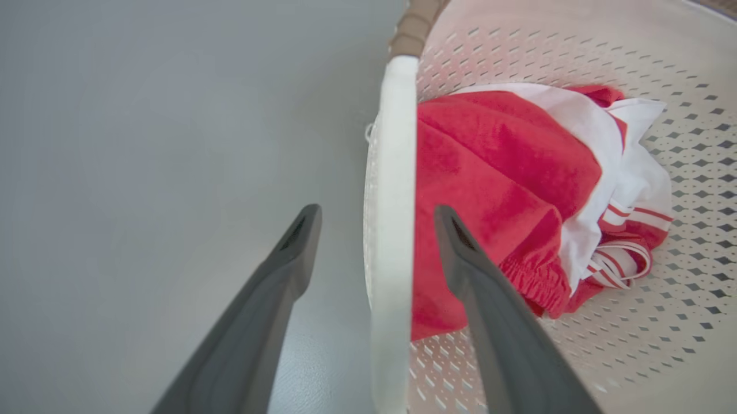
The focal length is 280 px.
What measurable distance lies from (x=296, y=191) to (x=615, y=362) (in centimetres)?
25.7

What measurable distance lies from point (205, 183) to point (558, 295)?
0.250m

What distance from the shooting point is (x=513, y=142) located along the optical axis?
15.9cm

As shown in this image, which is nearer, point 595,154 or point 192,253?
point 595,154

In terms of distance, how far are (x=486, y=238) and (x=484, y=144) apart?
5.3 cm

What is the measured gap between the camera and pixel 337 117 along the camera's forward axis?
21.5cm

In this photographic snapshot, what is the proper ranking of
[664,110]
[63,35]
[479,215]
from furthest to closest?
1. [664,110]
2. [63,35]
3. [479,215]

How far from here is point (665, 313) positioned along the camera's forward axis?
202 mm

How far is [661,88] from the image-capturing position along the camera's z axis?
18.9 cm

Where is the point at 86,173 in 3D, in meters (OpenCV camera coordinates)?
(-0.193, -0.015, 0.182)

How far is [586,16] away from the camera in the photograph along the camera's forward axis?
0.421ft

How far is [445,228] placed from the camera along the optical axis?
3.48 inches

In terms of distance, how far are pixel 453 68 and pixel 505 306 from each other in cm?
13.0

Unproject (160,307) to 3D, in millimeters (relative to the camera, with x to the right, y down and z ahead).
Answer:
(-150, 81, 196)

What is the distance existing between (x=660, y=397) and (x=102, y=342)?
0.369 metres

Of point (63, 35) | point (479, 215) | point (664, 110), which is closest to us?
point (479, 215)

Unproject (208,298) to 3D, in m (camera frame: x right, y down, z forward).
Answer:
(-0.118, 0.076, 0.202)

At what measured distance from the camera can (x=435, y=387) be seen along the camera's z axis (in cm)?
16.1

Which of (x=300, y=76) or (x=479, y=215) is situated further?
(x=300, y=76)

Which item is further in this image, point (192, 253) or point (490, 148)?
point (192, 253)

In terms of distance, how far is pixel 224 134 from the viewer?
0.199 m

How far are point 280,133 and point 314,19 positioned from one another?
0.295ft

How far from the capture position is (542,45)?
0.149m
